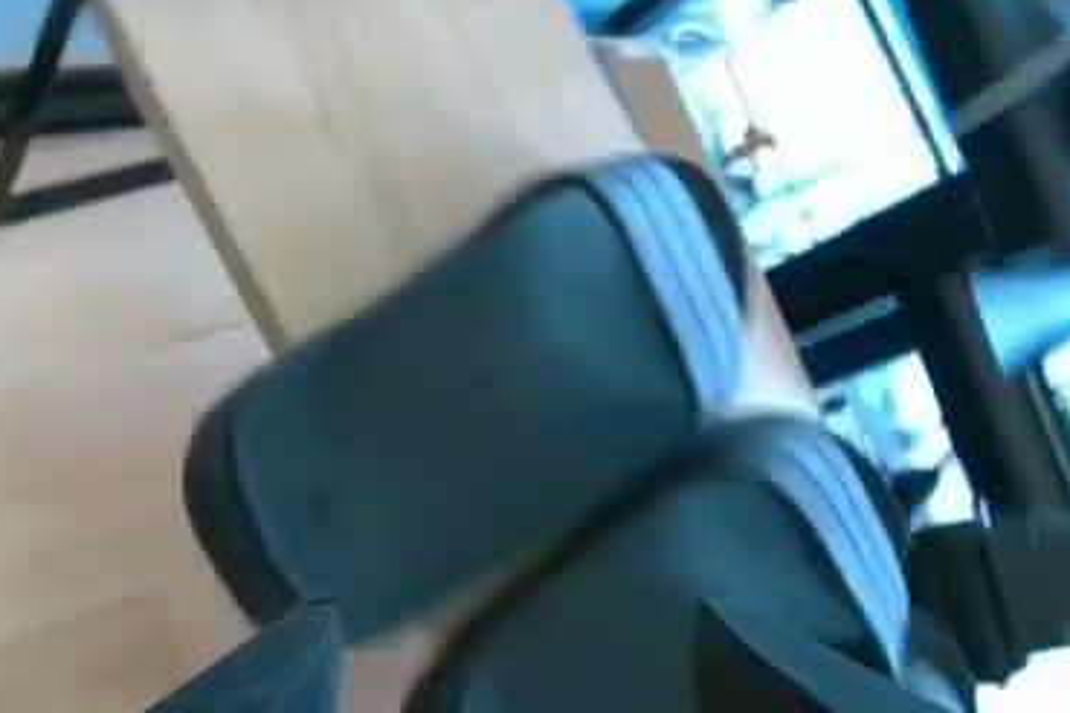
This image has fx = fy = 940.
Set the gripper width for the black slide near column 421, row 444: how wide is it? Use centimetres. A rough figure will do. 8 cm
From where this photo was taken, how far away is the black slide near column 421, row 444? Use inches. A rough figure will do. 10 in
